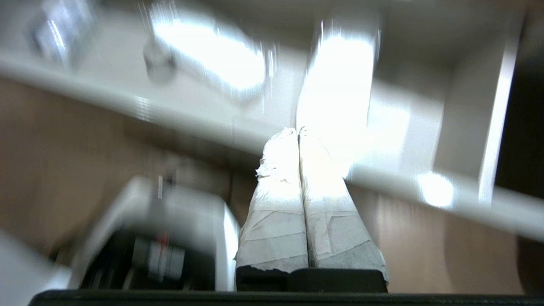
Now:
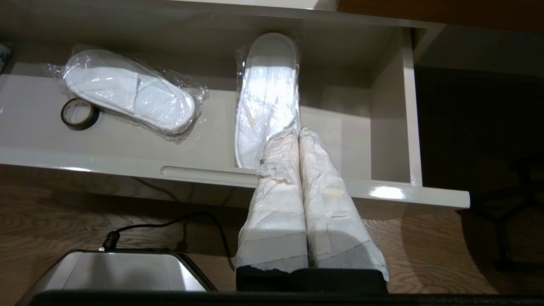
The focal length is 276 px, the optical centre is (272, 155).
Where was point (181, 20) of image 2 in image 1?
out of view
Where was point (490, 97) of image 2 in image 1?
out of view
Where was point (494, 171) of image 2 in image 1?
out of view
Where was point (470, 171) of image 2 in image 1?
out of view
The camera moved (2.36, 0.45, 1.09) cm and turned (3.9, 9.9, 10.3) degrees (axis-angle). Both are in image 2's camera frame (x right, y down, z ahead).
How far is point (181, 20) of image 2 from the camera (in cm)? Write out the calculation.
Match in image 1: out of view, so can't triangulate
Depth by eye ≈ 41.7 cm
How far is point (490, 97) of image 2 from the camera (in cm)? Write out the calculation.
Match in image 1: out of view, so can't triangulate
Depth by eye ≈ 91.9 cm
